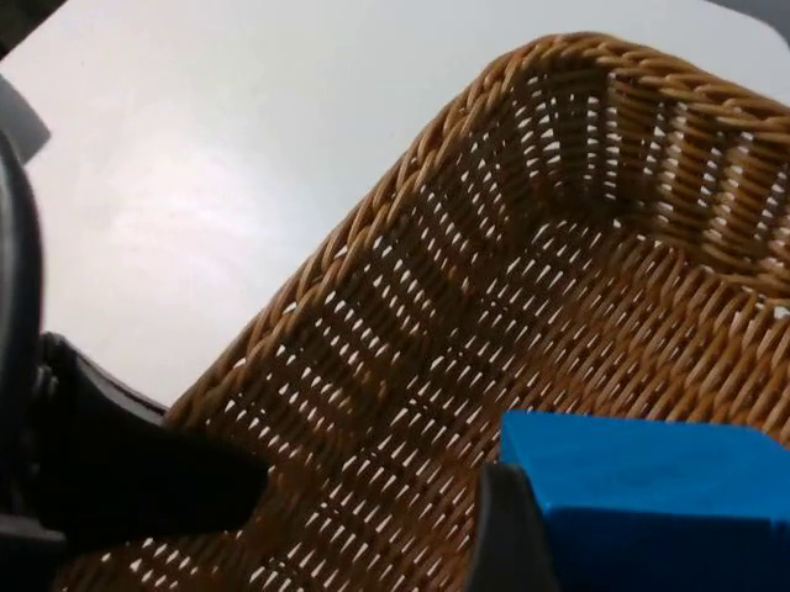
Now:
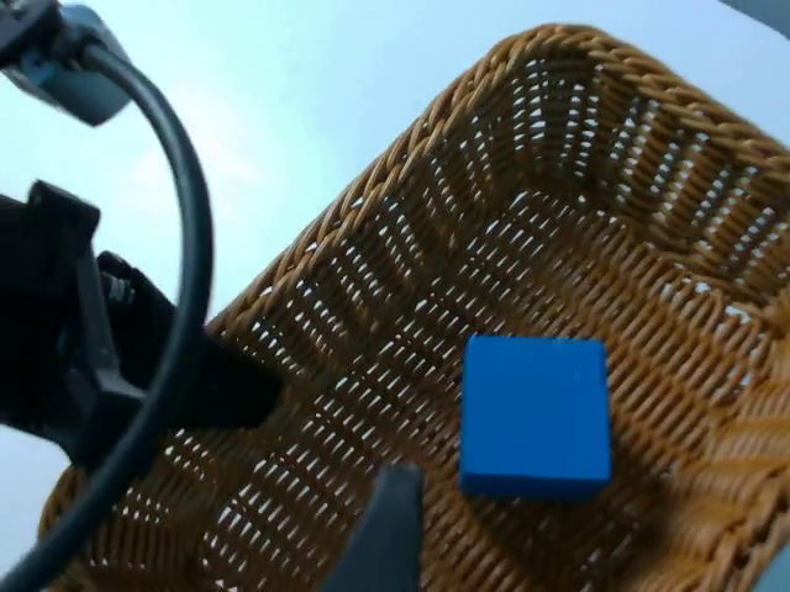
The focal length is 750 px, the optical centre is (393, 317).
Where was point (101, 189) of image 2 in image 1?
[74, 262]
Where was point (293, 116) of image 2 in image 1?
[263, 163]
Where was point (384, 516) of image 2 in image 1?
on the gripper
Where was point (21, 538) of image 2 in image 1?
out of view
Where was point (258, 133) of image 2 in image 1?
[229, 185]
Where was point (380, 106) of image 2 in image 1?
[351, 142]
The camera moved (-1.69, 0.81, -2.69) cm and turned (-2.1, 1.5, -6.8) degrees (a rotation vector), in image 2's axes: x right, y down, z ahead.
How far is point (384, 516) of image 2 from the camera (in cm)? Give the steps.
Match in image 1: it moves with the camera, so can't triangulate
Depth: about 9.8 cm
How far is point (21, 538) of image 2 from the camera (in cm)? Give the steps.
Match in image 1: out of view, so can't triangulate
Depth: about 42.3 cm
